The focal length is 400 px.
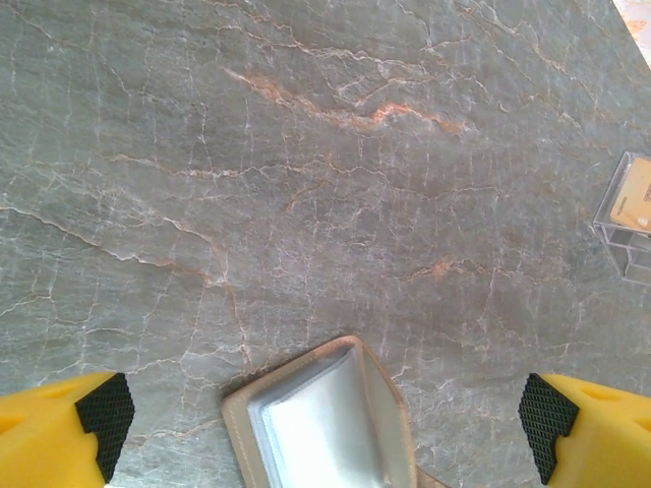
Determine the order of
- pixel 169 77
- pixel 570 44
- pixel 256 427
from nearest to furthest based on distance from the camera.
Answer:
pixel 169 77, pixel 256 427, pixel 570 44

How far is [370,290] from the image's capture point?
248 mm

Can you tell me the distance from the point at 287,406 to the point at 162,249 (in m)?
0.102

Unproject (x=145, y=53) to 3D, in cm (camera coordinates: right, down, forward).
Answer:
(-7.7, -8.5, 17.5)

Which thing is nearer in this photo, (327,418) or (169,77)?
(169,77)

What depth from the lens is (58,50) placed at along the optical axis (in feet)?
0.520

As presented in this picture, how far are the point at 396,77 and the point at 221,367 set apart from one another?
0.201 m

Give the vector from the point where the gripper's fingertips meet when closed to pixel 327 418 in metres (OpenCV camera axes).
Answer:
(0.002, 0.063, 0.131)

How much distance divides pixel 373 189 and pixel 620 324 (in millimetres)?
377

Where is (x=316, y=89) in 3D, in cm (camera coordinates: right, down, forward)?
(-0.2, -8.6, 22.2)

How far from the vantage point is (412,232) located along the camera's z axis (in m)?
0.265

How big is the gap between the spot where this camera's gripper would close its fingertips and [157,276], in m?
0.118

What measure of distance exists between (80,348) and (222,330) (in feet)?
0.200

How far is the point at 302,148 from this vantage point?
0.219 meters

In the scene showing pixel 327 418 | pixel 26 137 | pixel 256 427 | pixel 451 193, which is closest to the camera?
pixel 26 137

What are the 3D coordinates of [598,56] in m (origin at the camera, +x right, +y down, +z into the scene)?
(0.274, -0.186, 0.390)

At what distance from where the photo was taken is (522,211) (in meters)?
0.331

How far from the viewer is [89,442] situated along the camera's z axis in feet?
0.258

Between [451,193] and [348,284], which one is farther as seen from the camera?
[451,193]

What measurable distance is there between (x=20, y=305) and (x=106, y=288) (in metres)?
0.030

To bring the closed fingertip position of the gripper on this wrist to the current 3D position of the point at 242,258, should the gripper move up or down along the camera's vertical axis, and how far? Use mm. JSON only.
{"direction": "up", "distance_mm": 28}

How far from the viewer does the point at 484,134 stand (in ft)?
0.988

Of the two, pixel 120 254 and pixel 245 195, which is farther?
pixel 245 195

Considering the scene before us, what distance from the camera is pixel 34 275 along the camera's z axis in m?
0.157

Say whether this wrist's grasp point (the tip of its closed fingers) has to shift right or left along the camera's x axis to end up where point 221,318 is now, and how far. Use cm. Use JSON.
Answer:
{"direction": "left", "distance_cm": 5.0}

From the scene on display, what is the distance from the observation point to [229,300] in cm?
20.0

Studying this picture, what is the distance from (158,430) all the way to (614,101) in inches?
19.81
